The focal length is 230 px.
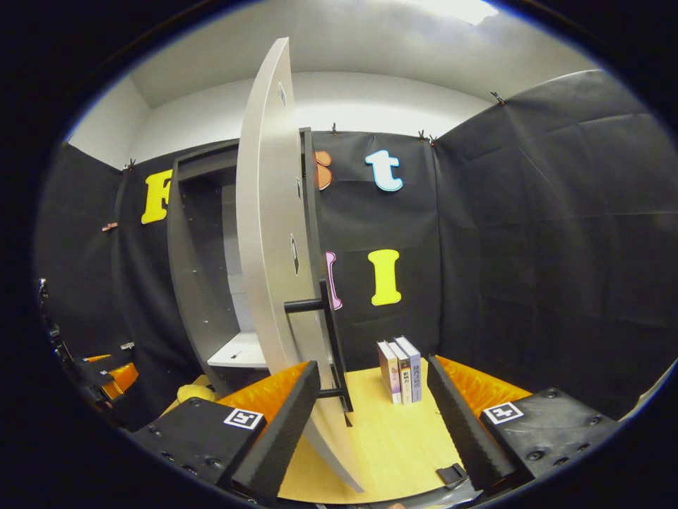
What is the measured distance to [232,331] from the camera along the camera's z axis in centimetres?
67.2

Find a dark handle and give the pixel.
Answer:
[335, 343]

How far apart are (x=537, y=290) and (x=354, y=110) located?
4.716 ft

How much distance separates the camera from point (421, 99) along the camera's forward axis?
1.226 metres

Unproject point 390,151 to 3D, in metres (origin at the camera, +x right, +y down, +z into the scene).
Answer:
(0.269, -0.647, 1.109)

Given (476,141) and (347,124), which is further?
(347,124)

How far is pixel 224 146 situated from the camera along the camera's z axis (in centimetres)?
47.1

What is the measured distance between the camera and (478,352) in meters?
0.834

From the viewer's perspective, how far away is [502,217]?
712 millimetres

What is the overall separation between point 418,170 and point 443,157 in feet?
0.569

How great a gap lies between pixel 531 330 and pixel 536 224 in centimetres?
45.0

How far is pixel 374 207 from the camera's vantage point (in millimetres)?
1077

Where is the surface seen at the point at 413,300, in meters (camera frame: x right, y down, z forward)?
(0.378, 0.270, 1.090)

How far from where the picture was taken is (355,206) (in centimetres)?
106.4

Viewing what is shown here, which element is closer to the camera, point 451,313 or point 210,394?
point 210,394

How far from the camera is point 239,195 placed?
0.120 m

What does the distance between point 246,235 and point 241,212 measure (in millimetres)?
15

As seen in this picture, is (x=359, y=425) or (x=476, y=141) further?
(x=476, y=141)
